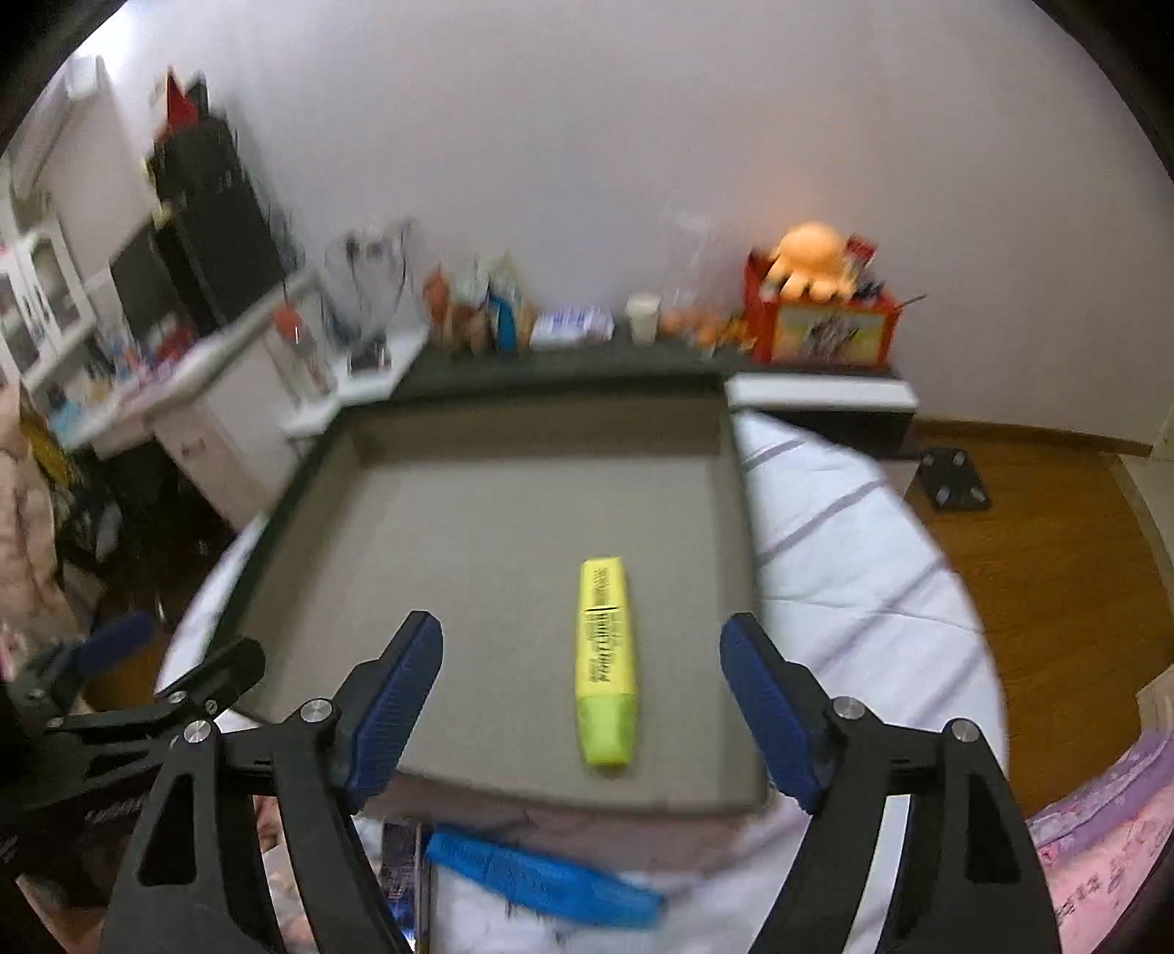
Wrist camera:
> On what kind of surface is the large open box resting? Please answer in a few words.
A white cloth with dark stripes
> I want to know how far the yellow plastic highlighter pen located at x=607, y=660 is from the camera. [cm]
20
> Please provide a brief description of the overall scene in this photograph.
The photograph shows a domestic room viewed from behind a pair of dark gripper fingers with blue pads, facing a shallow open box that holds a highlighter. Beyond the box, various items are arranged along a pale wall, including an orange plush toy on a red box. A cluttered desk stands on the left, and a wooden floor is visible on the right.
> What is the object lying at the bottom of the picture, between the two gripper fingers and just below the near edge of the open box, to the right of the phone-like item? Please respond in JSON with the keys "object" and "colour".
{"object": "marker-like pen", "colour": "blue"}
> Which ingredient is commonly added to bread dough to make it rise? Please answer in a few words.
Yeast
